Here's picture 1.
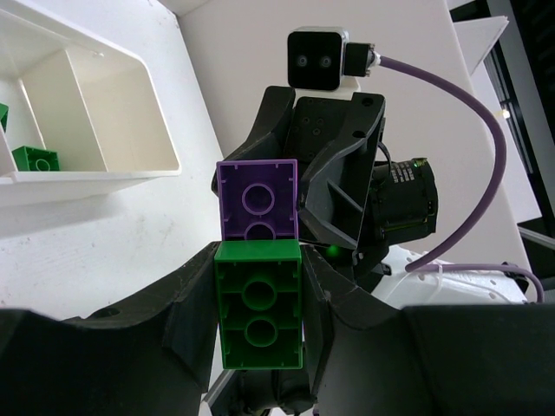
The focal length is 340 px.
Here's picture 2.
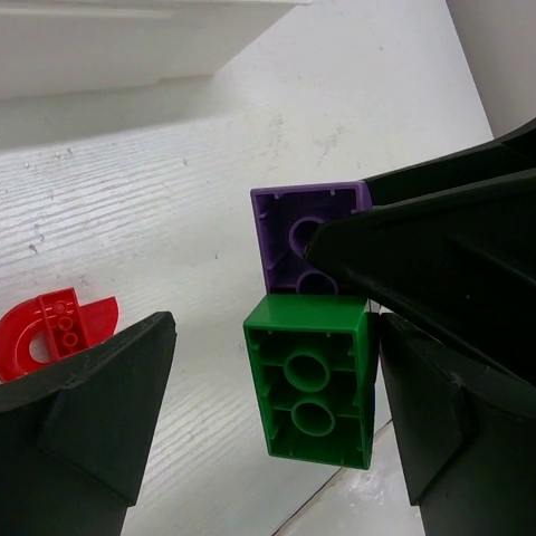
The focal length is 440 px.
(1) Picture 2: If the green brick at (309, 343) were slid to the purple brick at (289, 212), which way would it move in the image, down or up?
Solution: up
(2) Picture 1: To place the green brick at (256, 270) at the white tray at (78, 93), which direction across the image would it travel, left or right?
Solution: left
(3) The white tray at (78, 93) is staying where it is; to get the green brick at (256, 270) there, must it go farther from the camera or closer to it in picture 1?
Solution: farther
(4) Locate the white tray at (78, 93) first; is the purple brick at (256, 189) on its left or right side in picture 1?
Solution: right
